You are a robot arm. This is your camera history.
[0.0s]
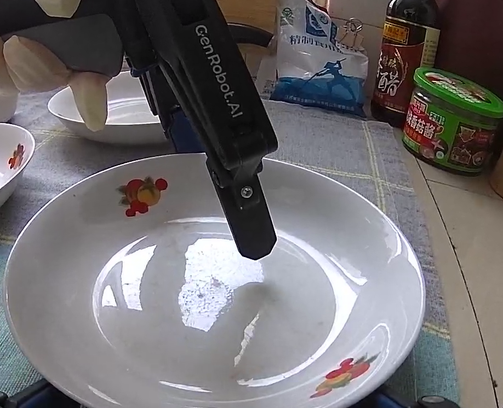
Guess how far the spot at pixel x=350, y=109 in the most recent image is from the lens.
approx. 0.449 m
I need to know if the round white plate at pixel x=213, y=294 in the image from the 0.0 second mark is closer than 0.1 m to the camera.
no
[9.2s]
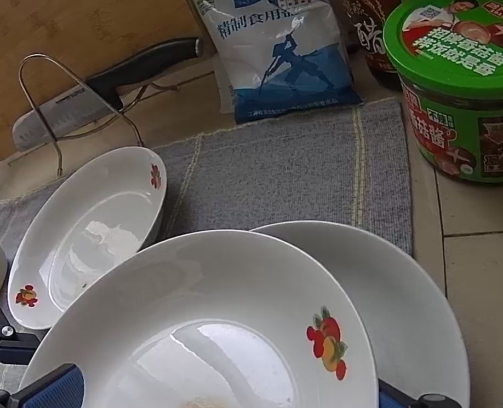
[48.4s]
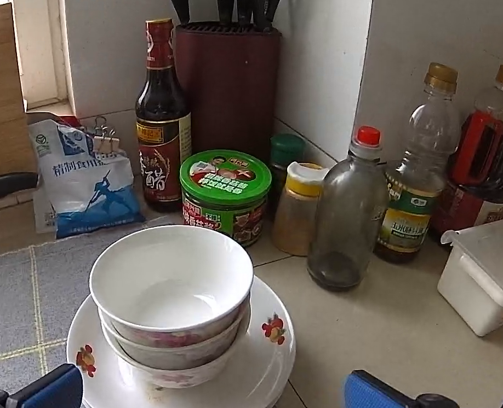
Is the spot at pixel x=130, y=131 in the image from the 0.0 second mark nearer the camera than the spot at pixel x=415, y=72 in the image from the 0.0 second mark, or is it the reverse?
the spot at pixel x=130, y=131 in the image from the 0.0 second mark
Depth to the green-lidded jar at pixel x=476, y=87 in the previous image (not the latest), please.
approx. 0.162 m
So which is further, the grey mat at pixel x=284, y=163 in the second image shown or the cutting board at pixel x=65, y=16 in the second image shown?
the cutting board
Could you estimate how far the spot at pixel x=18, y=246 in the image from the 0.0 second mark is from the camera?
approx. 0.141 m
